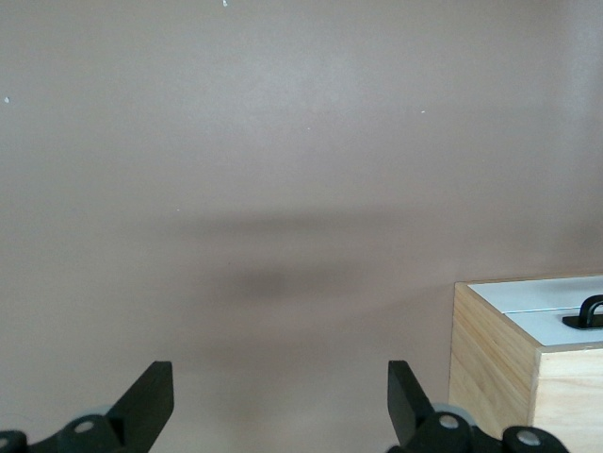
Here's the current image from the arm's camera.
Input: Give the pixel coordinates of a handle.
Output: 589,314
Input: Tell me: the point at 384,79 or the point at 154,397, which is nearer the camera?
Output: The point at 154,397 is closest.
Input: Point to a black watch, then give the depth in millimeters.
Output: This photo doesn't show any black watch.
